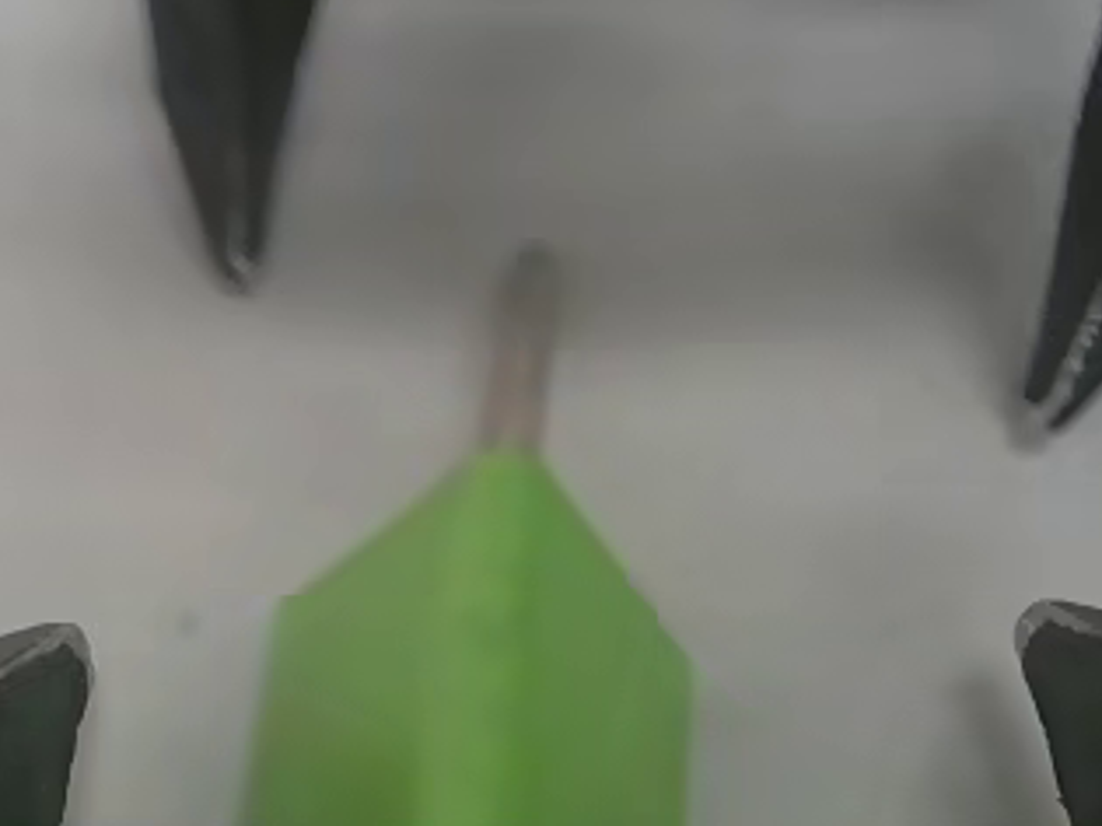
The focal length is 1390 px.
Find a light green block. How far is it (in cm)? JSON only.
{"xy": [477, 694], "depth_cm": 8.1}
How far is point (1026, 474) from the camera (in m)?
0.117
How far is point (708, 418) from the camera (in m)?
0.120
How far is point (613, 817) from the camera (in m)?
0.089
